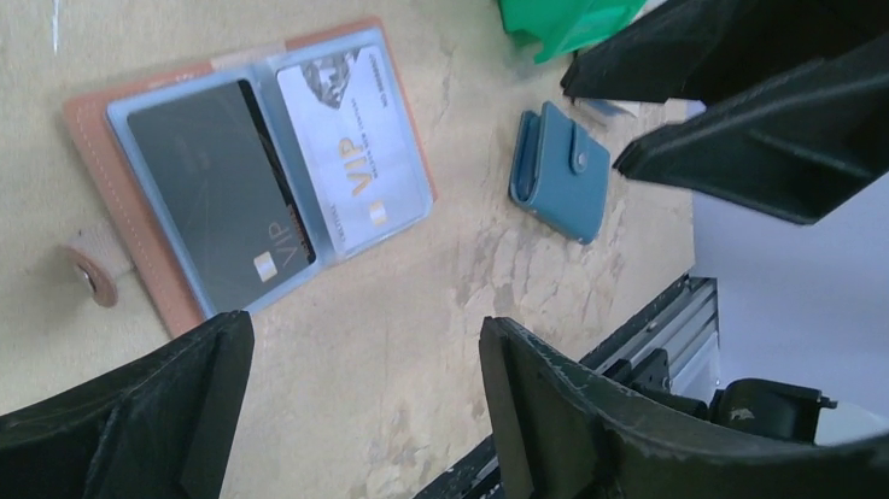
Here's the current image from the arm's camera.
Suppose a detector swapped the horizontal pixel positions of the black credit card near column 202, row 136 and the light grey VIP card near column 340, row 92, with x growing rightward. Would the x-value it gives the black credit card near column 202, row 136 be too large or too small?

too large

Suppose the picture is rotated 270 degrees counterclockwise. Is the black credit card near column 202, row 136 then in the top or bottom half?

top

